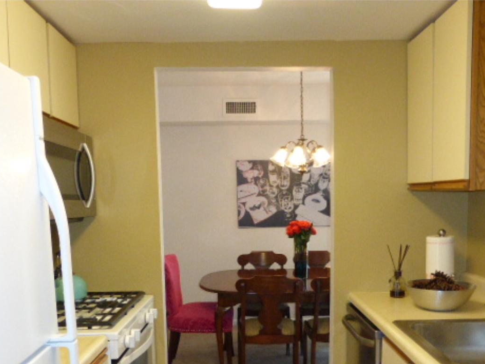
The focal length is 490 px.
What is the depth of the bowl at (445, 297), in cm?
223.9
